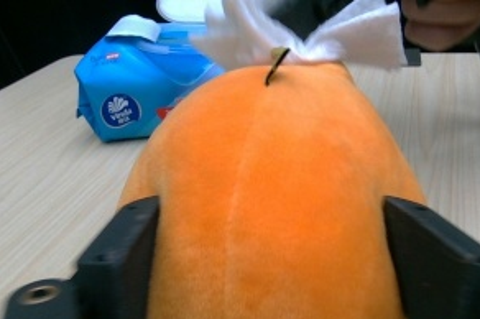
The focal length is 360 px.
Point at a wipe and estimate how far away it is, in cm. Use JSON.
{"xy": [357, 36], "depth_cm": 13.4}
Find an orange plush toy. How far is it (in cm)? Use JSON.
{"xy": [272, 165], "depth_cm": 8.1}
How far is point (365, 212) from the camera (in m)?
0.083
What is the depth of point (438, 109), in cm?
29.7
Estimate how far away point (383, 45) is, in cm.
13.5
